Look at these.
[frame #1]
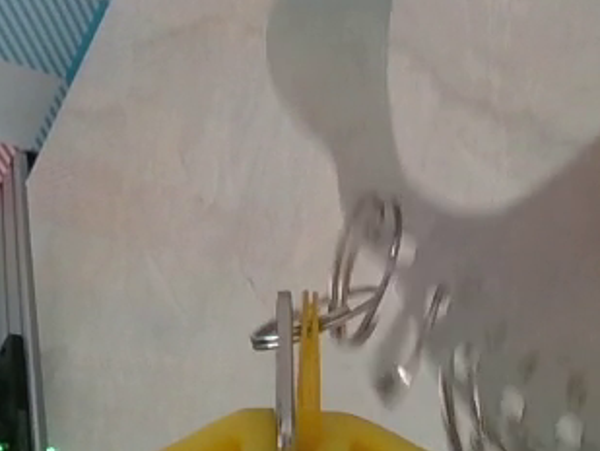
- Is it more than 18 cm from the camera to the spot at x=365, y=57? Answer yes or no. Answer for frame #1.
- Yes
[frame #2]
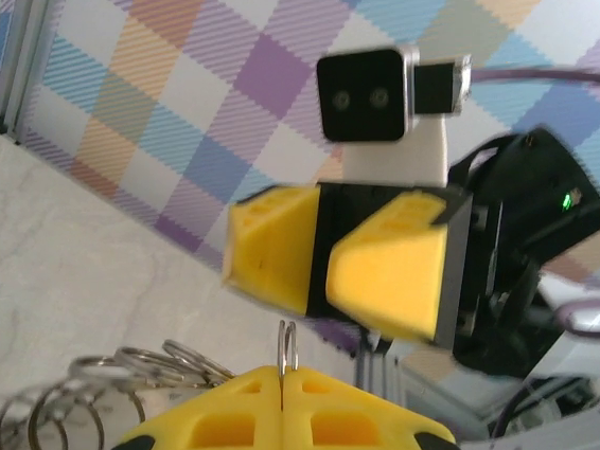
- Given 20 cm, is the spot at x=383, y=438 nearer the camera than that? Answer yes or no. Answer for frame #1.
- Yes
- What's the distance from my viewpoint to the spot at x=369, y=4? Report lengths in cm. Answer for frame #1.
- Close to 30.2 cm.
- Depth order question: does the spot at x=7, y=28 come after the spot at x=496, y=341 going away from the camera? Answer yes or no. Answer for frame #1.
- Yes
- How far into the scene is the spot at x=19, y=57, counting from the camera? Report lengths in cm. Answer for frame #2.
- Roughly 60.3 cm.
